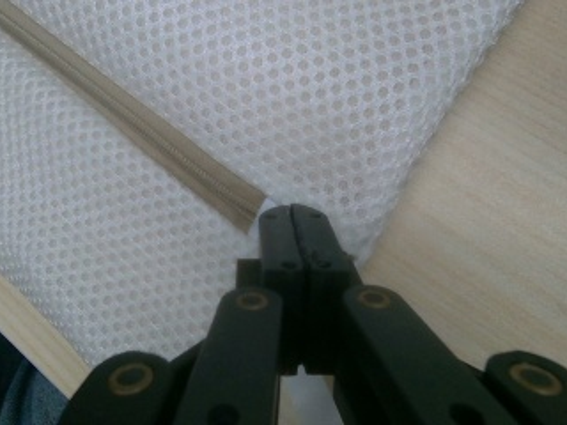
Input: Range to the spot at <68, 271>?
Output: 0.116 m
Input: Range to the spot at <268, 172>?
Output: 0.113 m
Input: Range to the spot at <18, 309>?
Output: 0.127 m
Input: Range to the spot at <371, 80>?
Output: 0.110 m
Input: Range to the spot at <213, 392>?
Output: 0.048 m
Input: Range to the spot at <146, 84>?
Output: 0.120 m
